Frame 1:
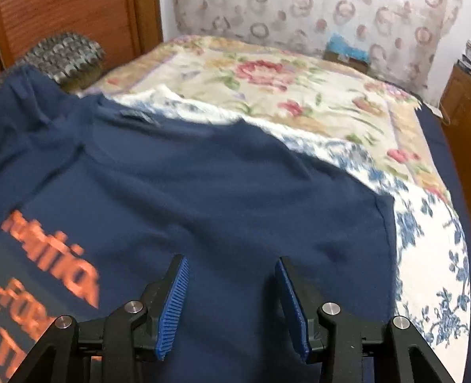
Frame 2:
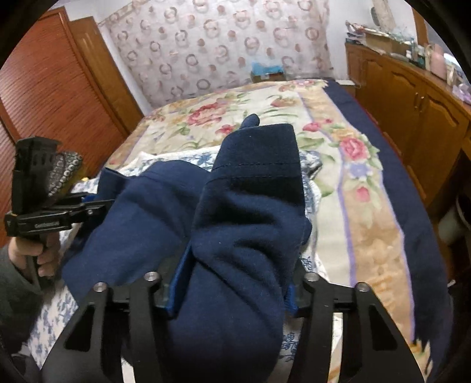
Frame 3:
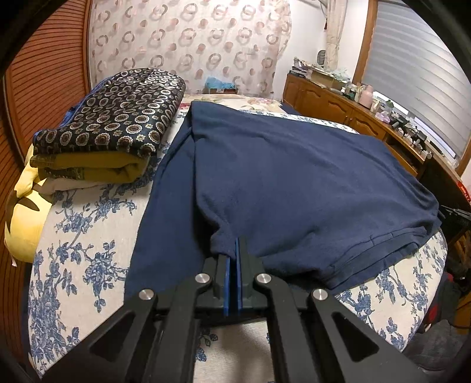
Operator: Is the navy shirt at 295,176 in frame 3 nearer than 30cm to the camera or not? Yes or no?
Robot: yes
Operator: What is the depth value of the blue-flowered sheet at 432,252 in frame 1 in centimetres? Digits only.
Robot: 14.6
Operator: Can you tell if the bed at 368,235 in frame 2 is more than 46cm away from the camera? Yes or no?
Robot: no
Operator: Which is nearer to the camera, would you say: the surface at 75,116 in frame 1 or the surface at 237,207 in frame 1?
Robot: surface at 237,207 in frame 1
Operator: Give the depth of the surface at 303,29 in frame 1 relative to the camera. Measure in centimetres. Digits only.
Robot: 147.5
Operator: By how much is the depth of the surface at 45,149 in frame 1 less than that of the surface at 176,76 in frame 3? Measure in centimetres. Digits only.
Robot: 11.8
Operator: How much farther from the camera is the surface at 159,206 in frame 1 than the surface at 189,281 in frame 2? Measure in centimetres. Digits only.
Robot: 7.1
